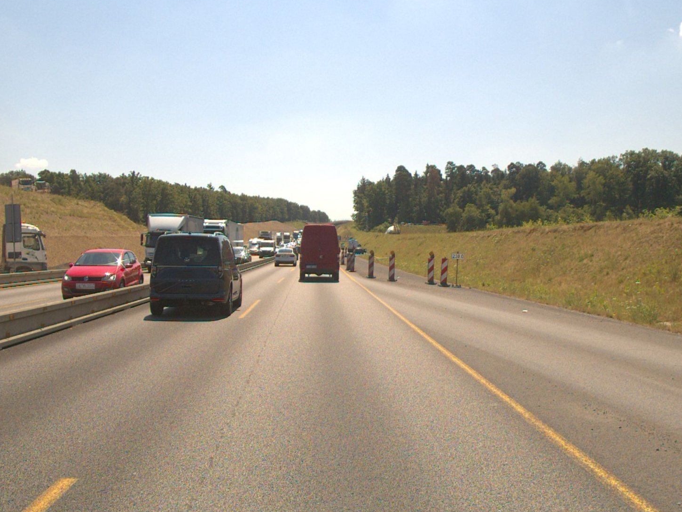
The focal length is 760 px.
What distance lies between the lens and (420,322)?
16.2 meters

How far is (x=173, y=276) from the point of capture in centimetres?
1581

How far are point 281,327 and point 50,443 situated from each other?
895 cm

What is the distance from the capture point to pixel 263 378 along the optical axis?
9.04 metres

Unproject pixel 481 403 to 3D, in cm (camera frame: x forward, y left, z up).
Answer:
(778, -144, -143)

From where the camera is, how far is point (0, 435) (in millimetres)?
6281

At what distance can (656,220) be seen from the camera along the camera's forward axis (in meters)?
31.7

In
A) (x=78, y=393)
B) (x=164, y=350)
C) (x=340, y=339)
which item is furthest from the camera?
(x=340, y=339)

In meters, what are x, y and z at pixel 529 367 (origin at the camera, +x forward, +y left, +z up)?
(10.17, -2.52, -1.42)

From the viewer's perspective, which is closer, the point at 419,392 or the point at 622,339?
the point at 419,392

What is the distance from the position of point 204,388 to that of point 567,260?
28949 mm

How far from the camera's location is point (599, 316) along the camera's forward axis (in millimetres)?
18875

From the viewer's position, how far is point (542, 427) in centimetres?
669

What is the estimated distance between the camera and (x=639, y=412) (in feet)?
24.2

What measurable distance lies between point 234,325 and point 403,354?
498 cm

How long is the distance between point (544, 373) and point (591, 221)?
3184 centimetres

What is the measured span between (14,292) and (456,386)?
70.0 feet

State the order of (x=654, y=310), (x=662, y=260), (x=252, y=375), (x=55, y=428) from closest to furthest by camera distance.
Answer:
1. (x=55, y=428)
2. (x=252, y=375)
3. (x=654, y=310)
4. (x=662, y=260)

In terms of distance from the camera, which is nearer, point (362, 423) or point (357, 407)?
point (362, 423)

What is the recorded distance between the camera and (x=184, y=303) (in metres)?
15.7

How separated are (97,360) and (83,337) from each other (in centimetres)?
279

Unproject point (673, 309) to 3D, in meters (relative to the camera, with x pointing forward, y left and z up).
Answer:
(20.81, -9.07, -1.39)

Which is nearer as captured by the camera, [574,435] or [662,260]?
[574,435]
